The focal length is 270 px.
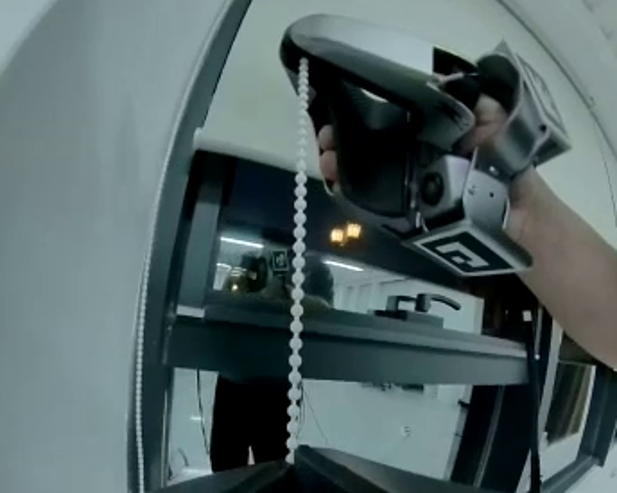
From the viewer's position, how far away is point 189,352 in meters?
0.29

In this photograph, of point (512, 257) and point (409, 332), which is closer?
point (512, 257)

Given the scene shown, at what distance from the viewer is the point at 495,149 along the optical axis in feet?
0.47

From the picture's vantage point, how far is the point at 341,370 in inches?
14.18

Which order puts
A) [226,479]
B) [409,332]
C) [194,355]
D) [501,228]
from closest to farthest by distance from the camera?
[226,479] → [501,228] → [194,355] → [409,332]

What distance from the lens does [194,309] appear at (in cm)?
29.5

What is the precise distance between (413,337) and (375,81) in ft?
1.26

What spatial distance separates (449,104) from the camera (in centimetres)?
14.8

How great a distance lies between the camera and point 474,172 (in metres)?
0.14

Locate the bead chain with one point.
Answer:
(298, 228)

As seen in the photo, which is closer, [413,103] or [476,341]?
[413,103]

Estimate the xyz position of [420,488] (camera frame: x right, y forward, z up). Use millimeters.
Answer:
(33, 52, -64)

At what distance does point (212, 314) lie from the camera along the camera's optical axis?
11.86 inches

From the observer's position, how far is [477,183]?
14.1 centimetres

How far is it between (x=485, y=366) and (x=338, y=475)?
0.60 m

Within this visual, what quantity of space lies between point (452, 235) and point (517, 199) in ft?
0.19

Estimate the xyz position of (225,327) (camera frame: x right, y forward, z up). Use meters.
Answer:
(-0.102, 0.307, -0.095)

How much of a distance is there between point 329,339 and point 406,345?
0.14 meters
